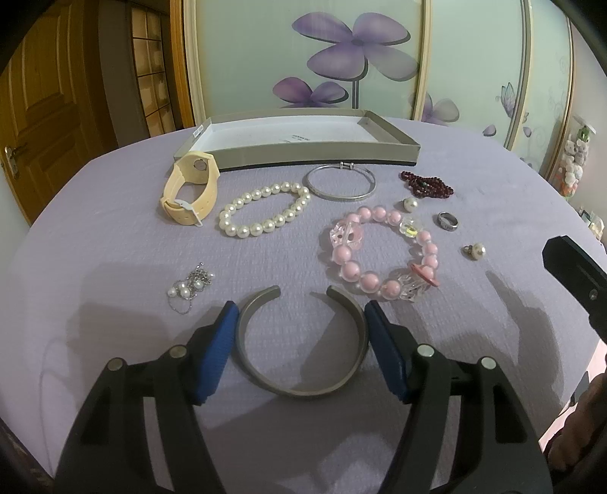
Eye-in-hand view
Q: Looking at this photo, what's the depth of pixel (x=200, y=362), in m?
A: Around 0.069 m.
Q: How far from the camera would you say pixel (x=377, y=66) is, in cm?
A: 61.0 cm, roughly.
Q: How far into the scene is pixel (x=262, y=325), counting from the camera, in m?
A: 0.120 m from the camera.
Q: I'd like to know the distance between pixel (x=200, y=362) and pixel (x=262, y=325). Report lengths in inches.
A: 2.1 in
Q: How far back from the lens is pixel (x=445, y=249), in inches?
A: Estimated at 6.2 in.
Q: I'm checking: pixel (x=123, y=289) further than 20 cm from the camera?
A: no
